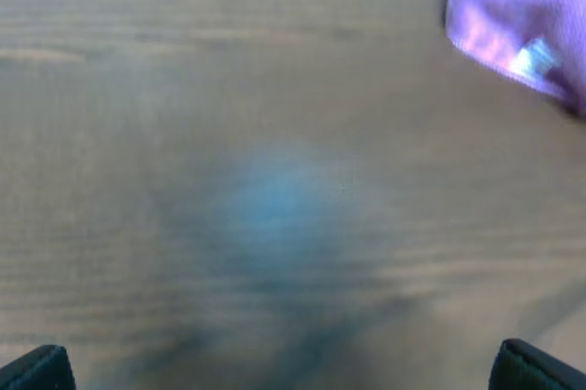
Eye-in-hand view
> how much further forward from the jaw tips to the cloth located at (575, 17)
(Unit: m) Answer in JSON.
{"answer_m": 0.196}
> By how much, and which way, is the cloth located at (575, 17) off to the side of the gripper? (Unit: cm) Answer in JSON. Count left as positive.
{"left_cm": -16.5}
